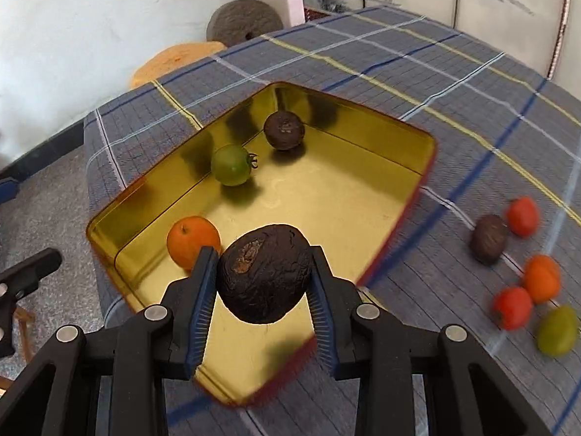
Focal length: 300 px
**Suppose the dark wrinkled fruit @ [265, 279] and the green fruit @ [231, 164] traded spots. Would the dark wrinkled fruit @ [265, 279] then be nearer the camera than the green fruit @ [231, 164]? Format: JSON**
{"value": "no"}

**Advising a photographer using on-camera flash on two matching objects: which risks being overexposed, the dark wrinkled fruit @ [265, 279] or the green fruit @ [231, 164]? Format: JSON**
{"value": "the dark wrinkled fruit"}

